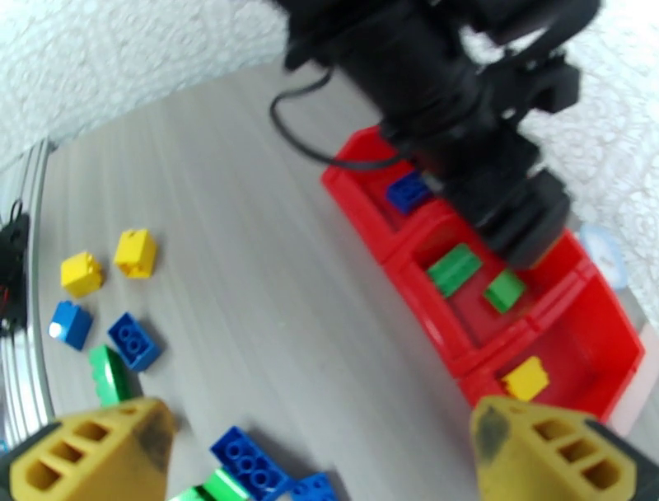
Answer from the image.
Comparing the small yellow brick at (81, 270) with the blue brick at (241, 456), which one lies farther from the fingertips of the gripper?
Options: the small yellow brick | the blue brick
the small yellow brick
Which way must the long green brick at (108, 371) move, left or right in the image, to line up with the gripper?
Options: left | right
right
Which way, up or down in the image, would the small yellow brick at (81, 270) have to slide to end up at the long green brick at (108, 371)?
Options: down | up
down
